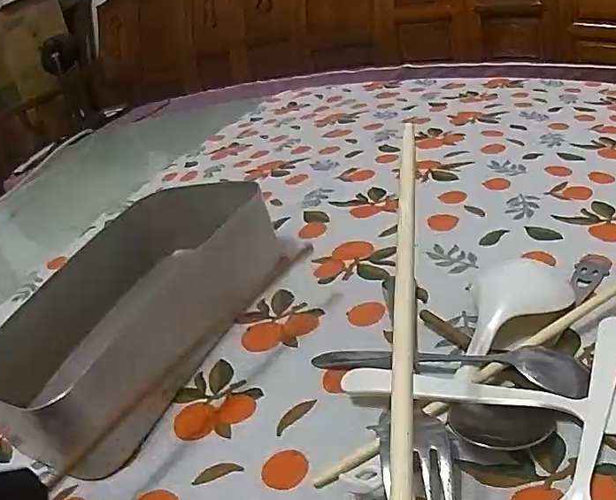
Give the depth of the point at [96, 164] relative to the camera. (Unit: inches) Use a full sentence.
The z-distance from the camera to the point at [96, 164] is 33 inches.
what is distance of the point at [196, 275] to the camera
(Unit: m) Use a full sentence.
Seen from the camera, the point at [196, 275] lies at a depth of 0.30 meters.
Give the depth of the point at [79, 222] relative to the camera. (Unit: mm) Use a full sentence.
The camera sees the point at [79, 222] at a depth of 613 millimeters.
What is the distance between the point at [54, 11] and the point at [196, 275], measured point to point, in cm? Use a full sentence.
The direct distance between the point at [54, 11] and the point at [196, 275] works out to 213 centimeters.
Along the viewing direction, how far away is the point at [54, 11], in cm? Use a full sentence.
The point at [54, 11] has a depth from the camera of 189 centimeters.
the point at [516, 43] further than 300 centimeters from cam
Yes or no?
No.
